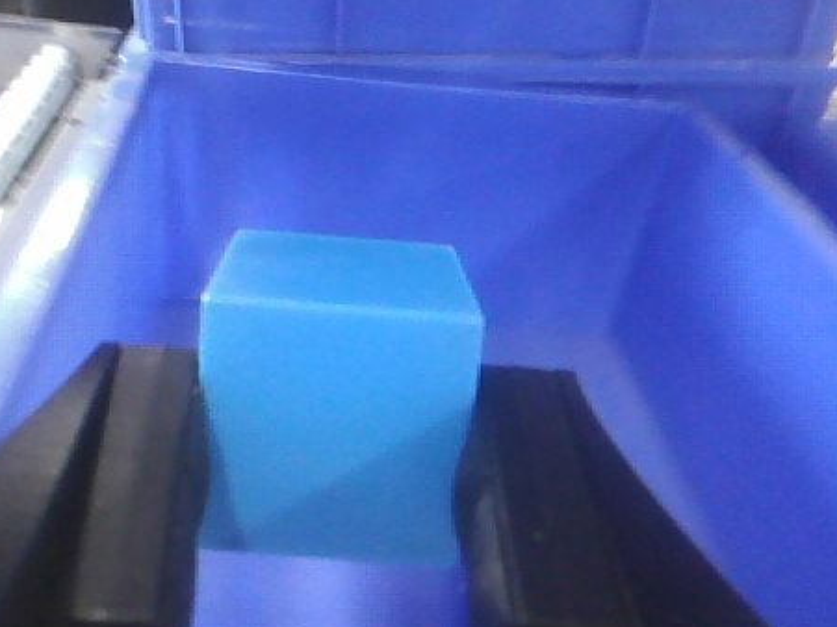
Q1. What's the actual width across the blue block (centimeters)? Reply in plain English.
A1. Approximately 3.3 cm.

